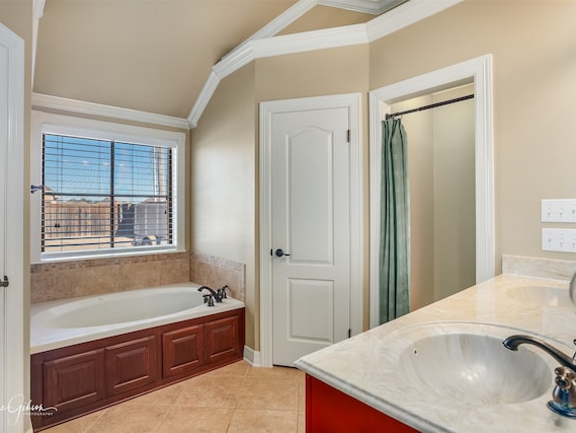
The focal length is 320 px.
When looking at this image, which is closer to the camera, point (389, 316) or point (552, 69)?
point (552, 69)

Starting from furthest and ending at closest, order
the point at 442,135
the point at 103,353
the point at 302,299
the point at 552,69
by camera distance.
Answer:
the point at 442,135
the point at 302,299
the point at 103,353
the point at 552,69

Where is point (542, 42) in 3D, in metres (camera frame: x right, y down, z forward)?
(1.29, -0.89, 1.65)

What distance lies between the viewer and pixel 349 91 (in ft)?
8.08

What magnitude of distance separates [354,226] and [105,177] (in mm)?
2591

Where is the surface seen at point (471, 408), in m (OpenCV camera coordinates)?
(0.35, 0.36, 0.61)

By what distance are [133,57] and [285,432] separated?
10.3 feet

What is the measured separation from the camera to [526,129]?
171cm

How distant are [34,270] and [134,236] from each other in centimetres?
92

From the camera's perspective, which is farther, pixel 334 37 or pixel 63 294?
pixel 63 294

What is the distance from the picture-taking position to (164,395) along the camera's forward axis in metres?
2.22

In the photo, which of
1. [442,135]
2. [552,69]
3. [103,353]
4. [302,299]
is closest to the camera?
[552,69]

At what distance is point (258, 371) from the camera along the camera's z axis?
256 centimetres

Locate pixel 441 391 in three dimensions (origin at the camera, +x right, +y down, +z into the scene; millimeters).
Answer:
(420, 479, 879)

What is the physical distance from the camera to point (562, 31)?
1.60 metres

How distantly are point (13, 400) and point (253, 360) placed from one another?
1.58m

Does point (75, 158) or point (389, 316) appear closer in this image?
point (389, 316)

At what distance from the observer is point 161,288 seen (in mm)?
3379

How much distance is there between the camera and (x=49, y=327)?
2424mm

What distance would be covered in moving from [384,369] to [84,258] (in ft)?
10.5

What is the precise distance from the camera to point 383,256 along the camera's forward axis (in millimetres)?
2340

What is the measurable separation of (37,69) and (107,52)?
0.59m

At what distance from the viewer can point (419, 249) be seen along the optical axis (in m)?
2.89
